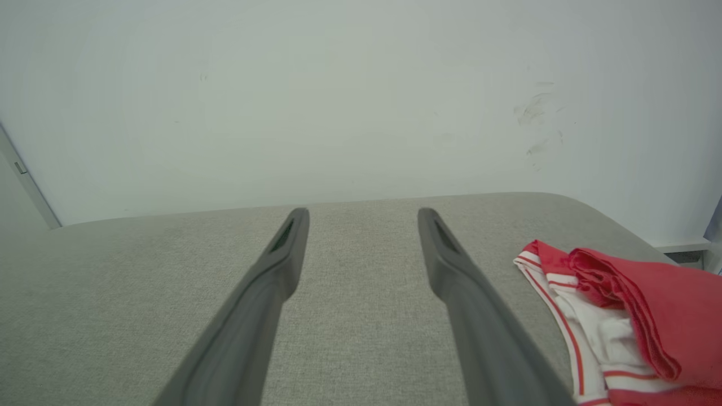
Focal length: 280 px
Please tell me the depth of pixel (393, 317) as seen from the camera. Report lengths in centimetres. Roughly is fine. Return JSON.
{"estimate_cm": 25}
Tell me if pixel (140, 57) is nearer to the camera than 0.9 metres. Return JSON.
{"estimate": true}
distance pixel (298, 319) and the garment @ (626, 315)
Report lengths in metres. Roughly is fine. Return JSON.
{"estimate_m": 0.28}
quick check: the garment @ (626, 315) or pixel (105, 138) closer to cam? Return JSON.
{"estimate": "garment @ (626, 315)"}
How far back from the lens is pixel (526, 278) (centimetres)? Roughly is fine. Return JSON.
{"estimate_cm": 29}
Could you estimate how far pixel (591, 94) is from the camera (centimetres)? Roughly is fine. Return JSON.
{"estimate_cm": 58}
